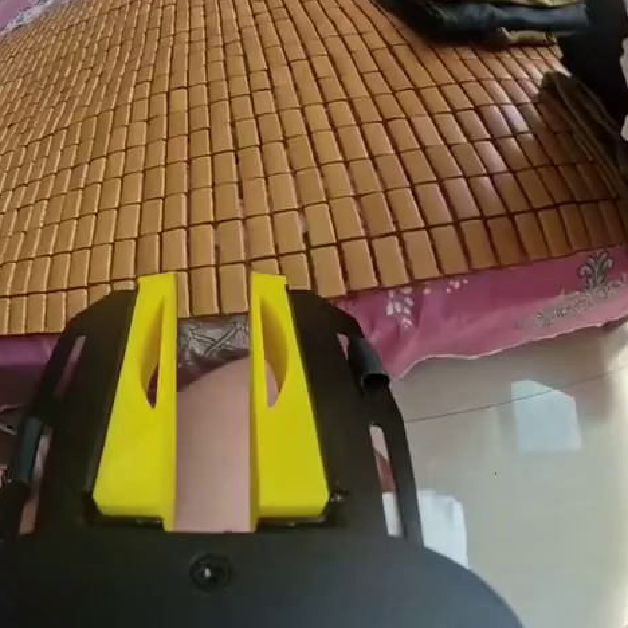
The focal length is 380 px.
Now find how far pixel column 507, row 502 is from pixel column 537, row 306.
A. 95.5 cm
B. 51.7 cm
C. 176.4 cm

B. 51.7 cm

Now find how far pixel column 73, row 242 is from pixel column 501, row 188.
A. 36.1 cm
B. 23.0 cm

A. 36.1 cm

Now find how far pixel column 446, row 146 is from pixel column 526, row 168.
A. 13.3 cm
B. 7.1 cm

B. 7.1 cm

what depth is pixel column 501, row 188 at
A. 16.7 cm
B. 27.4 cm

B. 27.4 cm

What's the range from the camera to pixel column 211, row 67?
A. 34.5 cm
B. 16.0 cm
C. 7.4 cm
D. 74.4 cm

A. 34.5 cm

How far off is pixel column 526, row 168 from whoever took this picture?
A. 16.9 cm
B. 46.4 cm
C. 28.0 cm
D. 76.8 cm

C. 28.0 cm

